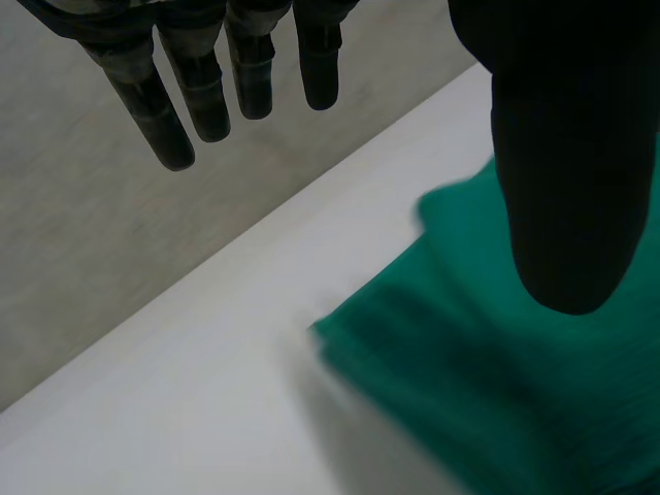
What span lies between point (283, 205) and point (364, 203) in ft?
0.783

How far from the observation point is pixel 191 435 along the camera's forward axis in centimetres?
27.0

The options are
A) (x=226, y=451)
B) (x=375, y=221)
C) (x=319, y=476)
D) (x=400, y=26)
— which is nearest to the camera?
(x=319, y=476)

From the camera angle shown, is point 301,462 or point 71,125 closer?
point 301,462

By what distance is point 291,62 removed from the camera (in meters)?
0.629

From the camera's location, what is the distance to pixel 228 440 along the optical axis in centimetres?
24.5

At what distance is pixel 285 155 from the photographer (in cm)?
65.7

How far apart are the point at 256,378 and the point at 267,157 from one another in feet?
1.441

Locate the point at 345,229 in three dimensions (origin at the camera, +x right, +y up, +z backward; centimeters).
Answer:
(1.6, 2.2, -42.1)

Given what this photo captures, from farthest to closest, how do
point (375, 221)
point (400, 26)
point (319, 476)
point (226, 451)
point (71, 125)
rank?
point (400, 26)
point (71, 125)
point (375, 221)
point (226, 451)
point (319, 476)

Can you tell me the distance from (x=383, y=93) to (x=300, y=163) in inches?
7.51

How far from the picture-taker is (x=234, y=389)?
288 mm

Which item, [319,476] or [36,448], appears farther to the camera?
[36,448]

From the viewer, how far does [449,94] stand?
665 millimetres

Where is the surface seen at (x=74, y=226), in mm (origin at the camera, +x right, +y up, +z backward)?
(-364, 35, -571)

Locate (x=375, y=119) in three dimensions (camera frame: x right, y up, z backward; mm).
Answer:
(78, 229, -701)

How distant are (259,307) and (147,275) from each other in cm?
32.2

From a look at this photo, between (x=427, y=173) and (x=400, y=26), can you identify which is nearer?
(x=427, y=173)

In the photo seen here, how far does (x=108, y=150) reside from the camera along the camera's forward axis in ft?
1.855

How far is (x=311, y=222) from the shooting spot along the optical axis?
0.503 m

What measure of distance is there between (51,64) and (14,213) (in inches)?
8.02

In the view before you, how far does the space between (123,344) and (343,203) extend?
0.338 m

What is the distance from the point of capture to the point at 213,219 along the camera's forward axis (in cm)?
63.8
